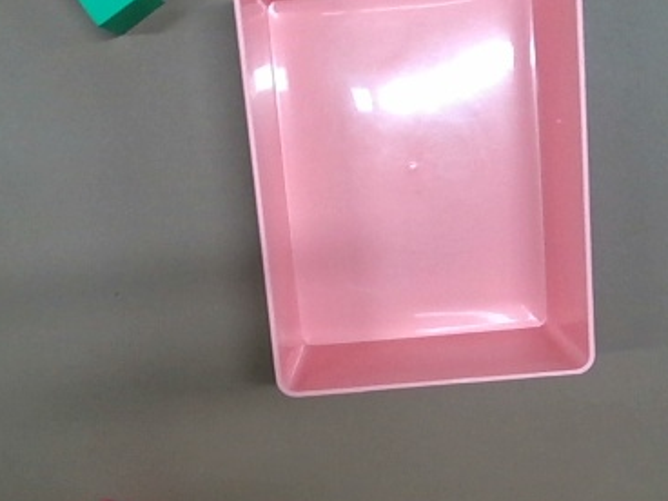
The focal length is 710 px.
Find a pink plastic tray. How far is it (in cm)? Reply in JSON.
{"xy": [412, 69], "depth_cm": 58.6}
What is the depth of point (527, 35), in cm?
57.8
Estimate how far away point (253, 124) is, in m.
0.508
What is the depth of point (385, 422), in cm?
64.5
